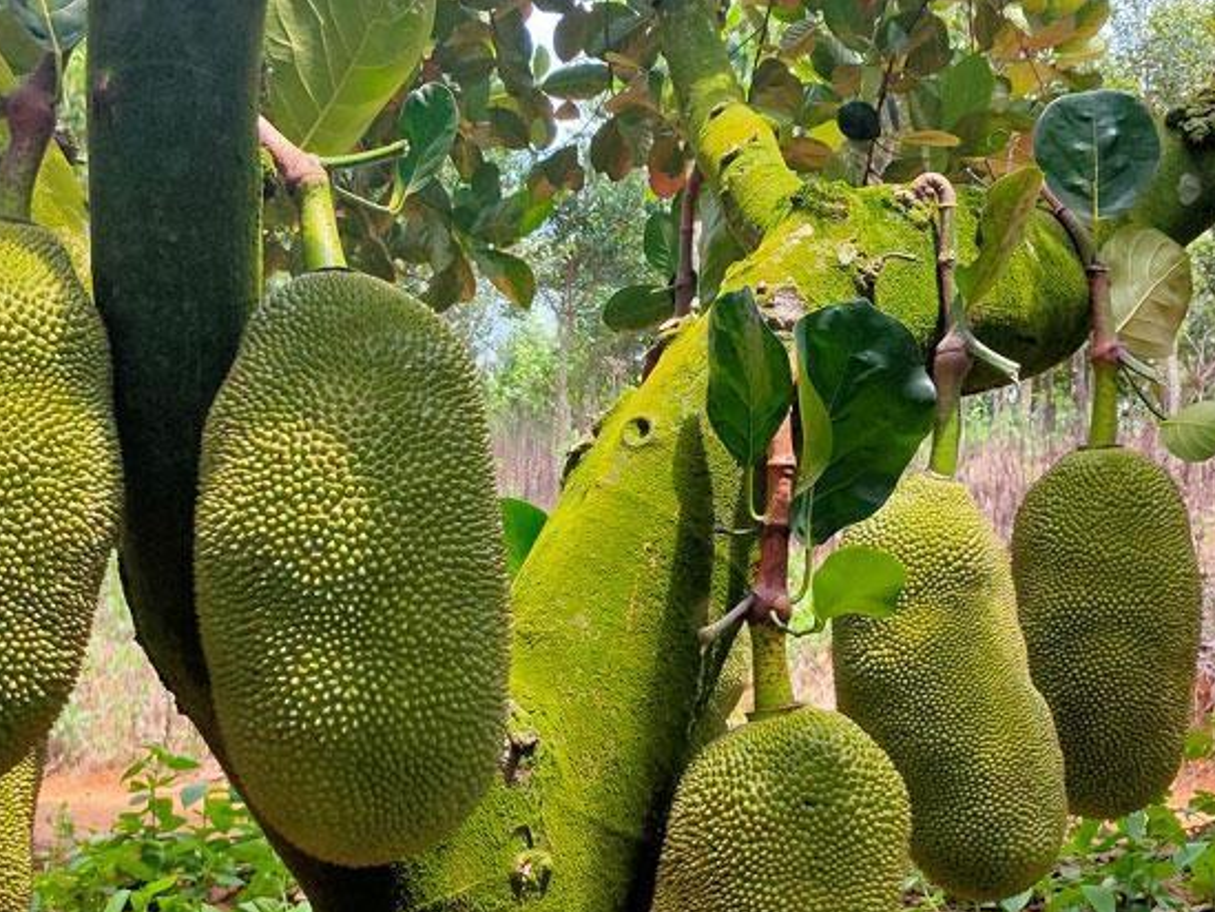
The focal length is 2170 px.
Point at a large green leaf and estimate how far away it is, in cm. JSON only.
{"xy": [855, 412], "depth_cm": 168.1}
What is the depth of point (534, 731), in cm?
170.3
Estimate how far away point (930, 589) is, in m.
1.85
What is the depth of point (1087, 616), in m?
1.94
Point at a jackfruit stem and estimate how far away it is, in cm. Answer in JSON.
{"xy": [1103, 359], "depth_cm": 194.9}
